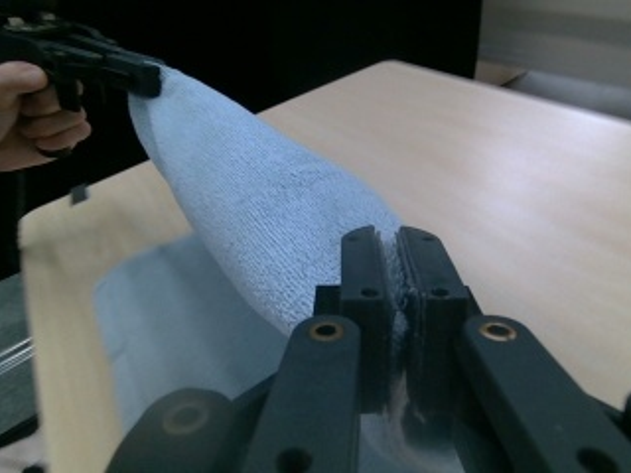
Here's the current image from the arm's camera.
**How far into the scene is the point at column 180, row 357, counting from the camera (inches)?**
13.3in

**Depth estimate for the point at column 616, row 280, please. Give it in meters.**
0.296m

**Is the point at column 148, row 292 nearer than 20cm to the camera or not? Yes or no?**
no

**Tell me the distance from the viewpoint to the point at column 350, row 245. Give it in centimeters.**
9.9cm

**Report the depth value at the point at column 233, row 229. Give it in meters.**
0.156m

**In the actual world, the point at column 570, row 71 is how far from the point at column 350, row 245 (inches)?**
62.1in

